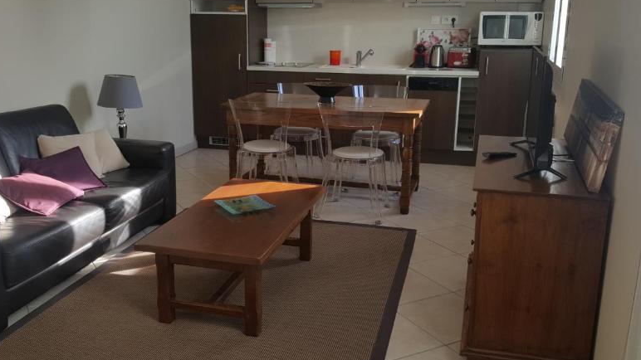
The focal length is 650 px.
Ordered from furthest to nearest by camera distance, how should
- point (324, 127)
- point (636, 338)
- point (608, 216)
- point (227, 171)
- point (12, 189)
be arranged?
point (227, 171)
point (324, 127)
point (12, 189)
point (608, 216)
point (636, 338)

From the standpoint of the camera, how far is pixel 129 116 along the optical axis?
5671 mm

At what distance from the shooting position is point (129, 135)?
18.7ft

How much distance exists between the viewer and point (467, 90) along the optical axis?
650cm

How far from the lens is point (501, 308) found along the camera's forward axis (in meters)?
2.74

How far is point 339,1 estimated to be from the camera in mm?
6718

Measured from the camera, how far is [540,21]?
6222 millimetres

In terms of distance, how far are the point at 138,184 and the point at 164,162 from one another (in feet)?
1.33

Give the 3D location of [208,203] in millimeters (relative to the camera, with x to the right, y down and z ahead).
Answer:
(-632, 134, 3643)

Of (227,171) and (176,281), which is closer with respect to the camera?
(176,281)

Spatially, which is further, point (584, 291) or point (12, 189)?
point (12, 189)

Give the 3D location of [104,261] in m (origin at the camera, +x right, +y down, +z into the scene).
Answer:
(-1.32, 0.50, 3.90)

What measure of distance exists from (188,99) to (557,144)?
169 inches

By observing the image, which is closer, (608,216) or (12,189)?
(608,216)

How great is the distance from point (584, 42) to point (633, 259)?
1880 mm

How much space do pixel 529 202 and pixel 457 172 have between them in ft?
12.3

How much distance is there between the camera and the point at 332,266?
12.8 ft

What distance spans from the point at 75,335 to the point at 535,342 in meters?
2.06

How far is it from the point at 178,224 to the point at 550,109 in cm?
185

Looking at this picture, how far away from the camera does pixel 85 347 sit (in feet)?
9.52

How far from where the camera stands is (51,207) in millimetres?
3521

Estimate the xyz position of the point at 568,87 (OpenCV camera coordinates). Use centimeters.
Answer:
(157, -59, 424)

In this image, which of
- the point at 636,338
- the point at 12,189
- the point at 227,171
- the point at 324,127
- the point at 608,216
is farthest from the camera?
the point at 227,171
